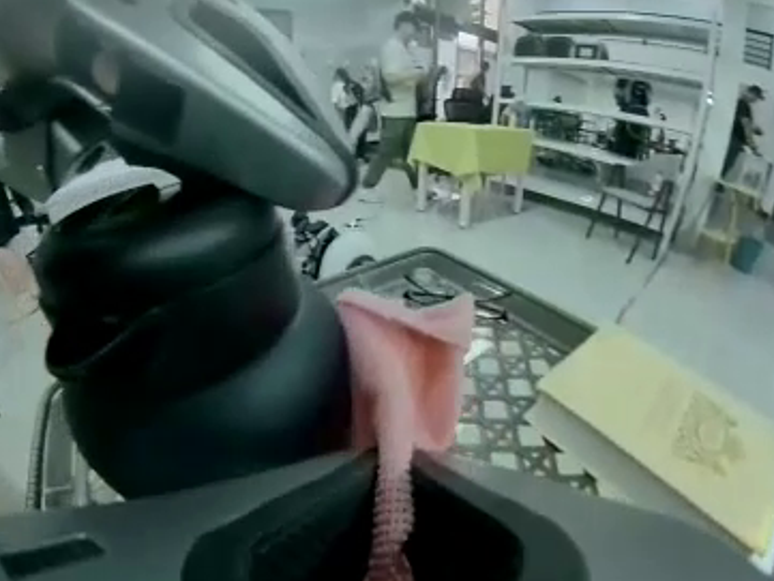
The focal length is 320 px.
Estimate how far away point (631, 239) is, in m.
2.38
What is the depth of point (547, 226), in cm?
255.4
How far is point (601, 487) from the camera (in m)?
0.22
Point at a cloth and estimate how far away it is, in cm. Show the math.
Pixel: (468, 153)
Edges: (469, 187), (472, 125)
Size in the image = √((472 - 469)² + (187 - 125)²) = 62 px
Real size ≈ 42.9 cm
Depth = focal length × real size / size in the image = 320 × 42.9 / 62 = 221.4 cm
